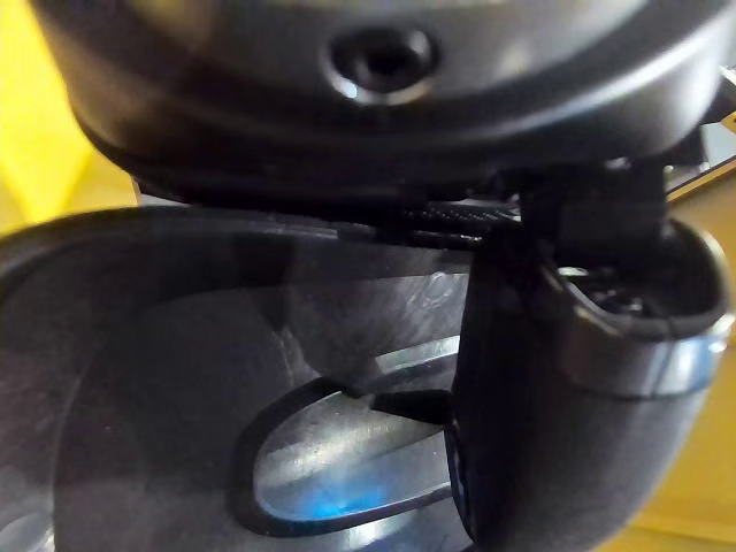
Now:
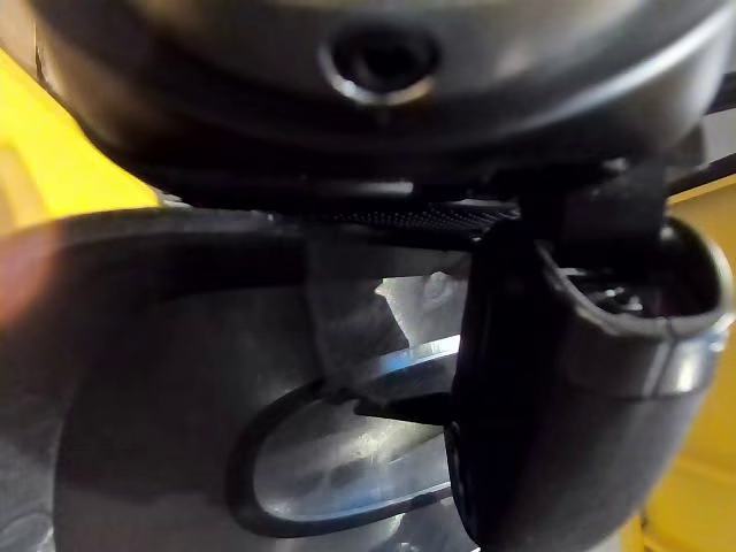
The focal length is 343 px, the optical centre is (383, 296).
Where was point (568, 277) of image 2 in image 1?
on the gripper
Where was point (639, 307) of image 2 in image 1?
on the gripper
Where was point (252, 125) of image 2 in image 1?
on the gripper
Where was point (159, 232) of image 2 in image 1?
on the gripper
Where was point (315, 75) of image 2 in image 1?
on the gripper
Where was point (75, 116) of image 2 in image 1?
on the gripper
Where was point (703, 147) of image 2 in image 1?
on the gripper
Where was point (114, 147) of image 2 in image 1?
on the gripper
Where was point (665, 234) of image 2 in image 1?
on the gripper
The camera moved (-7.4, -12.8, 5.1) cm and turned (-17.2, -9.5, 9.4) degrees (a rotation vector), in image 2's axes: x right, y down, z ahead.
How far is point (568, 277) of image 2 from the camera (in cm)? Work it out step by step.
In image 1: it moves with the camera, so can't triangulate
Depth by eye: about 5.1 cm
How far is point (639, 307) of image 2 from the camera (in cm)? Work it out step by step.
In image 1: it moves with the camera, so can't triangulate
Depth by eye: about 4.9 cm
